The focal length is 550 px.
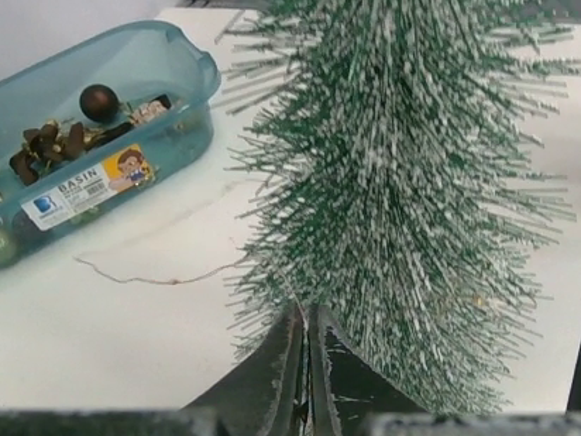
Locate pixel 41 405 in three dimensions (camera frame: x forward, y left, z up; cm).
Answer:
(45.6, 20.7, -15.6)

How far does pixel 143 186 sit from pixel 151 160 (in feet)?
0.110

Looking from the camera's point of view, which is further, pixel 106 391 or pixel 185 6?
pixel 185 6

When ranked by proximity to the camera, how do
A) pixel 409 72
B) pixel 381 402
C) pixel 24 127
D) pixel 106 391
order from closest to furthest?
1. pixel 381 402
2. pixel 409 72
3. pixel 106 391
4. pixel 24 127

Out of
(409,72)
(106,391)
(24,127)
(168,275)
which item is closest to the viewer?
(409,72)

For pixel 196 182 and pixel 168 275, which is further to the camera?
pixel 196 182

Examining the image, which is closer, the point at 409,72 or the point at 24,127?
the point at 409,72

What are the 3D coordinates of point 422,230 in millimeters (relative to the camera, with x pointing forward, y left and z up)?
(165, -40, -4)

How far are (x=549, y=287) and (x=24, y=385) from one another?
44.5cm

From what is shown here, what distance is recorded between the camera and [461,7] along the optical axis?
131mm

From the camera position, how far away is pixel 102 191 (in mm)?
575

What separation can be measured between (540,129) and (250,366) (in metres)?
0.523

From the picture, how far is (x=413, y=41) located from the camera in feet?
0.435

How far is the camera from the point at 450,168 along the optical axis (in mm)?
155

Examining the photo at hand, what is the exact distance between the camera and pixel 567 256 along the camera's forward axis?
434 millimetres

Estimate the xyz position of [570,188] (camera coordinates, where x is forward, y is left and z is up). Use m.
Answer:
(0.482, -0.250, 0.026)

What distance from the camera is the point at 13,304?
547mm

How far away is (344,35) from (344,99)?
16mm

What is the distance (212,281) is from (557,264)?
29.6cm

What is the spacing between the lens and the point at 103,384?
45.5 cm

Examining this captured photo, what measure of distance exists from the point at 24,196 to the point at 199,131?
191 millimetres

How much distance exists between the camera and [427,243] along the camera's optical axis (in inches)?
6.58

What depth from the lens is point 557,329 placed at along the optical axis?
39.4cm
